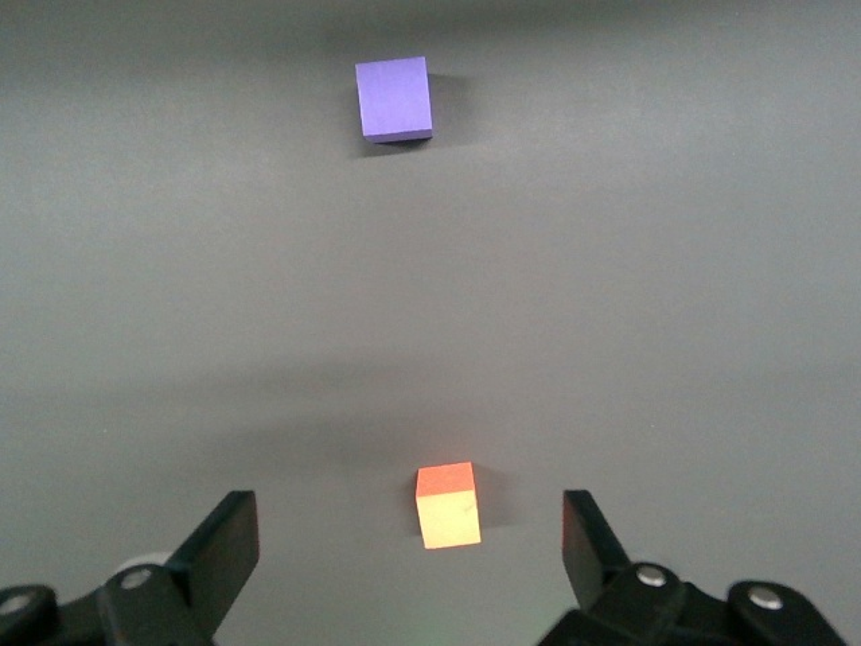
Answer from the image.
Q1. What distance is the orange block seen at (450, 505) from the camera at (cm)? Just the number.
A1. 54.4

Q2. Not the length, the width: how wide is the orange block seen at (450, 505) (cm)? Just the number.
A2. 6.5

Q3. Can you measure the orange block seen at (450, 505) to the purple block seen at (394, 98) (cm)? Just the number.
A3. 40.1

